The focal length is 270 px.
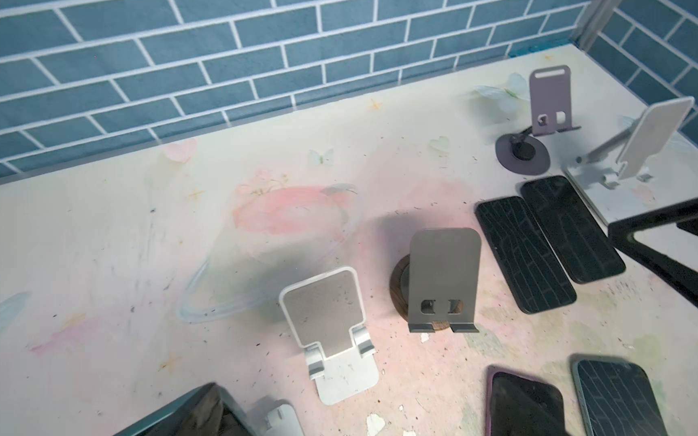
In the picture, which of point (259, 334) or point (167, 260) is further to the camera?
point (167, 260)

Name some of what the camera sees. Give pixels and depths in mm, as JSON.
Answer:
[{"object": "white phone stand", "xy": [281, 426], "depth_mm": 260}, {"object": "wooden disc", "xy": [396, 289], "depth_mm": 319}, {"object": "dark phone", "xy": [176, 428], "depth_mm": 71}]

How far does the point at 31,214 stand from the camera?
1.295 feet

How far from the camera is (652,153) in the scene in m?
0.345

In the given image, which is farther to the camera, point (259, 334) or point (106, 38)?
point (106, 38)

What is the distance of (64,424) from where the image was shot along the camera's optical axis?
0.270 meters

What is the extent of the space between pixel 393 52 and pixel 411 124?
0.437 feet

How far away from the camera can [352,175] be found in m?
0.412

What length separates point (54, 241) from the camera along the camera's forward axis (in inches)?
14.68

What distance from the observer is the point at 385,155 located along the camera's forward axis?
1.414ft

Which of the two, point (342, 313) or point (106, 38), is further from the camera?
point (106, 38)

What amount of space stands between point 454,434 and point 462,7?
0.574m

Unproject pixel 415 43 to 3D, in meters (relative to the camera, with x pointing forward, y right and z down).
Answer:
(0.491, 0.118, -0.287)

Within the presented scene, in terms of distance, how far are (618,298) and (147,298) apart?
570 mm

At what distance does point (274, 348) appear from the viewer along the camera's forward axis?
298mm

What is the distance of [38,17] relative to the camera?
0.330m

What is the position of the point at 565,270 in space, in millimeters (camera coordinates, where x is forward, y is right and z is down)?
(335, 274, 62)

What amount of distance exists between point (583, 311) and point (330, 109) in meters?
0.450
